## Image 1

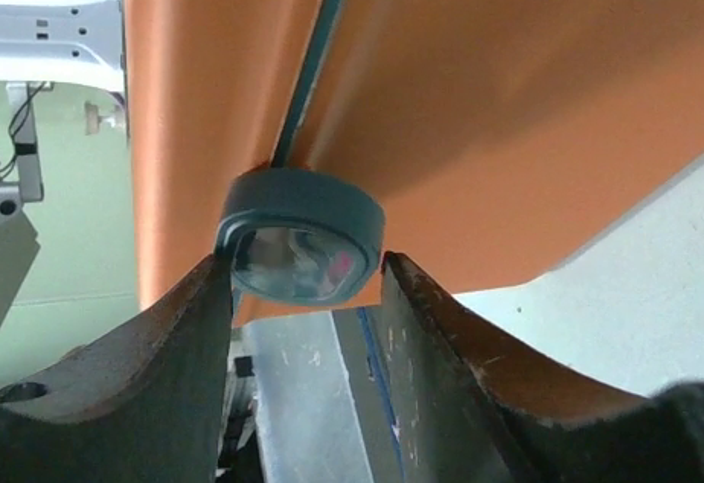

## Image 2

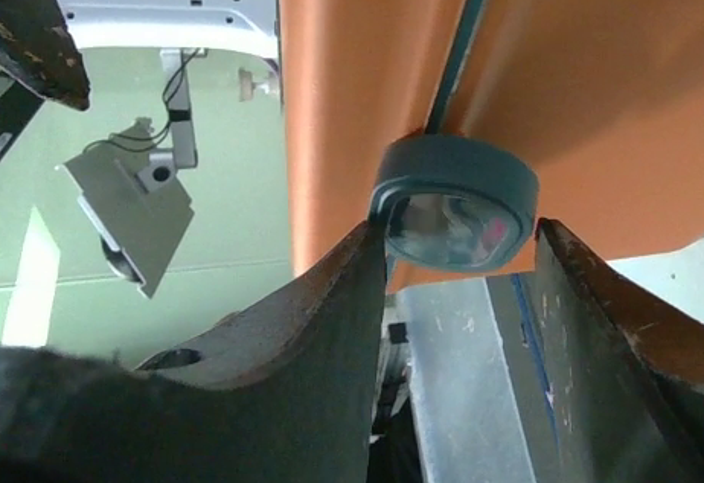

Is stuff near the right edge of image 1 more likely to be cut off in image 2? yes
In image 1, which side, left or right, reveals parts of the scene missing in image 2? right
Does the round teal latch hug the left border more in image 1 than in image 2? yes
